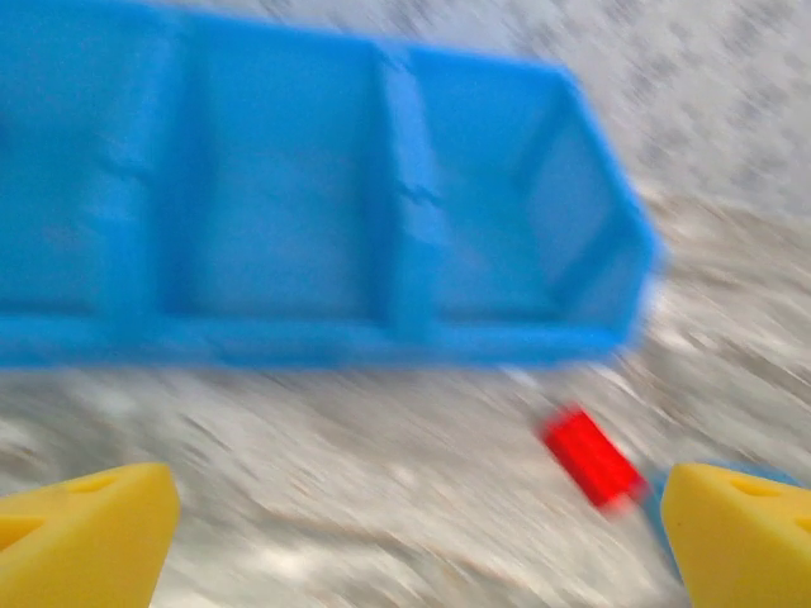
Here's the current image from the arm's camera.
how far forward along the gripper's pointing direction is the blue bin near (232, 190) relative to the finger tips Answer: 13.1 in
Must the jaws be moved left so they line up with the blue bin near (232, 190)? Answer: yes
